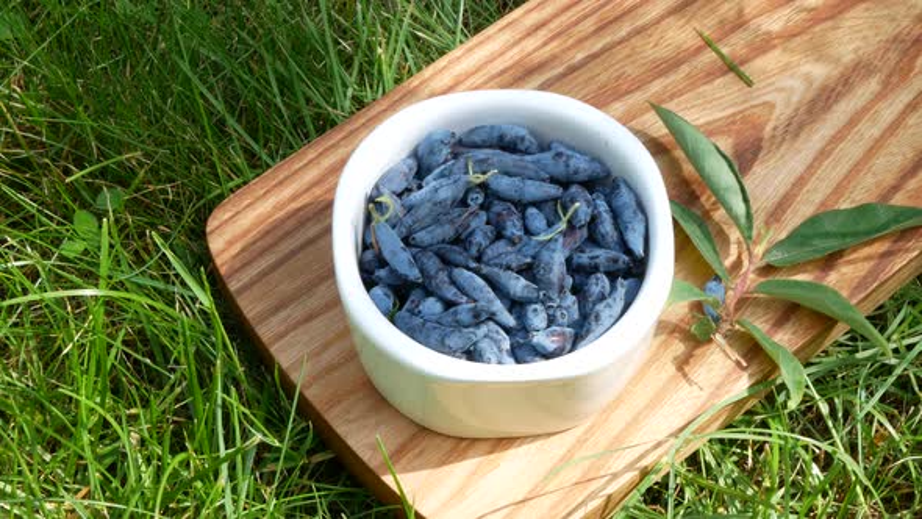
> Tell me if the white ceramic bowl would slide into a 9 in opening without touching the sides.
Yes
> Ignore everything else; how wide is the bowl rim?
3.9 in
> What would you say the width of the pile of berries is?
3.4 in
